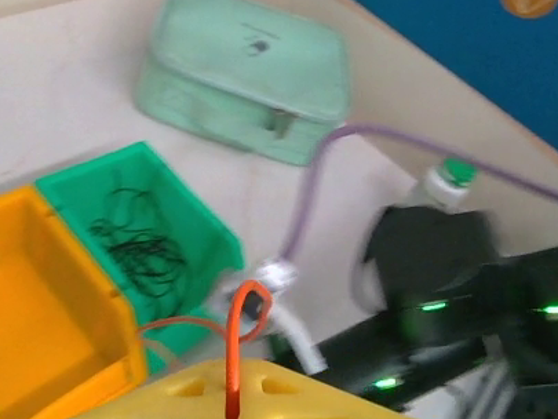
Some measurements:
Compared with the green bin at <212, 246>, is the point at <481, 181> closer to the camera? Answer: nope
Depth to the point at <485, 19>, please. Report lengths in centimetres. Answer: approximately 69.7 cm
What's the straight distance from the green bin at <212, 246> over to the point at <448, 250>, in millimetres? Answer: approximately 252 mm
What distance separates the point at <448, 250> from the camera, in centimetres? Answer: approximately 28.7 cm
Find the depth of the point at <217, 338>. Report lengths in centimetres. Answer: approximately 49.8 cm
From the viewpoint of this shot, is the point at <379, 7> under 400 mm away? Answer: nope
